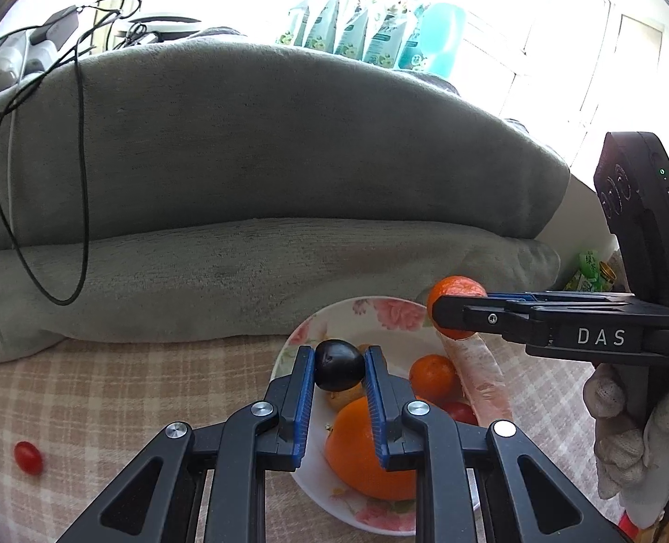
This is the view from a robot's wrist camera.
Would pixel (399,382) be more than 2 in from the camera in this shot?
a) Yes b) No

a)

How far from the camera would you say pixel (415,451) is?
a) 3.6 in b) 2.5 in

b)

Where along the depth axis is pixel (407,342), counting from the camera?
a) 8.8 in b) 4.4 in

a)

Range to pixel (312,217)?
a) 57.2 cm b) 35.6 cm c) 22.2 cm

c)

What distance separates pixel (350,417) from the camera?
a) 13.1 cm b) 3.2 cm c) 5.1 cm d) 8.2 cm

a)

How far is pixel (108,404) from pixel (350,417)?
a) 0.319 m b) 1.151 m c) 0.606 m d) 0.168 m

d)

